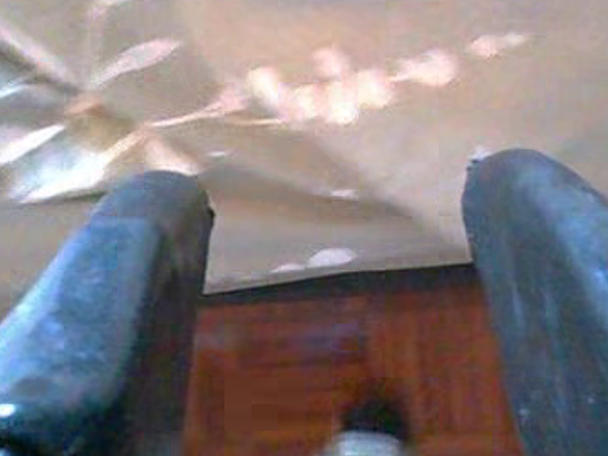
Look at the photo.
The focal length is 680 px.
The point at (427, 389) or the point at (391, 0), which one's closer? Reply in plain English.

The point at (391, 0) is nearer the lens.

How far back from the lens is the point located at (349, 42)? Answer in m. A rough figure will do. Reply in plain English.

The camera is 0.18 m from the point located at (349, 42).

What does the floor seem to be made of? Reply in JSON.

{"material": "wood"}

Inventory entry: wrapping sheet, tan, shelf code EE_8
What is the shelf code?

The shelf code is EE_8.

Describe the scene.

Two dark gripper fingers reach into view from the left and right. Ahead of them is a shiny, crinkled tan sheet with bright highlights, above a reddish-brown wooden floor. A small, blurry dark and pale object sits at the bottom edge.

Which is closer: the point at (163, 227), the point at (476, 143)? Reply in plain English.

Pretty sure it's the point at (163, 227).

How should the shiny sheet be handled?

Grip it gently by an edge and move it slowly, as it looks thin and could tear or crease.

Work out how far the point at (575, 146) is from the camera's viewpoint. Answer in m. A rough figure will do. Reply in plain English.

Somewhere near 0.18 m.

